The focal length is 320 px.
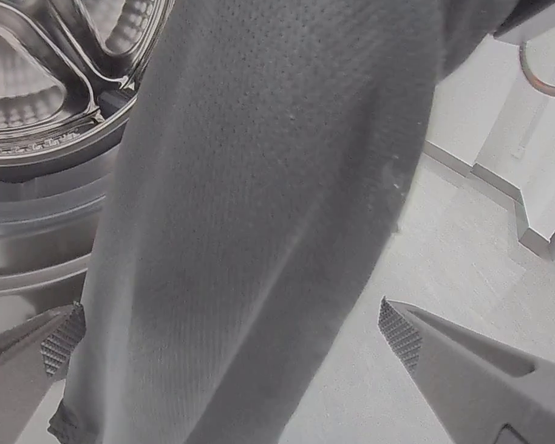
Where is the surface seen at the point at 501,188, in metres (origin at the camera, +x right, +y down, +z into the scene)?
(1.713, -0.173, 2.183)

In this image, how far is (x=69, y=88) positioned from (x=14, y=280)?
328mm

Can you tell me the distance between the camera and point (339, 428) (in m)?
0.481

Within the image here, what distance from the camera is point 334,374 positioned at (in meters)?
0.564

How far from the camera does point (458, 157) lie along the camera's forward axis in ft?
6.832

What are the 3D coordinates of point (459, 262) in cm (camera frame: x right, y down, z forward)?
(64.5, 16.4, 107.9)

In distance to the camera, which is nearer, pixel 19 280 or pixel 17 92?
pixel 19 280

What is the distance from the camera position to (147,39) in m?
0.434

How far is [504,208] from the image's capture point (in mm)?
1863

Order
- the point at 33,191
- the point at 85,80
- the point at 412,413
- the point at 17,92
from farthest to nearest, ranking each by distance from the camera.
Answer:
1. the point at 412,413
2. the point at 85,80
3. the point at 17,92
4. the point at 33,191

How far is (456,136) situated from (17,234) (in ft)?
7.955

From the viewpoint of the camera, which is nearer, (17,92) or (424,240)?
(17,92)

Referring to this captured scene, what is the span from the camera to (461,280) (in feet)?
3.212

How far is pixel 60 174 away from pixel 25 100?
25.9 cm

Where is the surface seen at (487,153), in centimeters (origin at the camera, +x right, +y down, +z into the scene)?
(158.3, -42.8, 213.4)

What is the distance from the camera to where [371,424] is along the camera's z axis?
0.503m

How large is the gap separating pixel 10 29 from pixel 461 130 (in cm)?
241.8

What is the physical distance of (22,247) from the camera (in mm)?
205

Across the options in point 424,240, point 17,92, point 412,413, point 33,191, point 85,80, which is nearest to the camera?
point 33,191

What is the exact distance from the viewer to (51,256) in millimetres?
231

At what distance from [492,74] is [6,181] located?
2450 mm

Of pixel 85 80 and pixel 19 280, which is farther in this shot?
pixel 85 80

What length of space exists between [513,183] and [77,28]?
8.899 feet
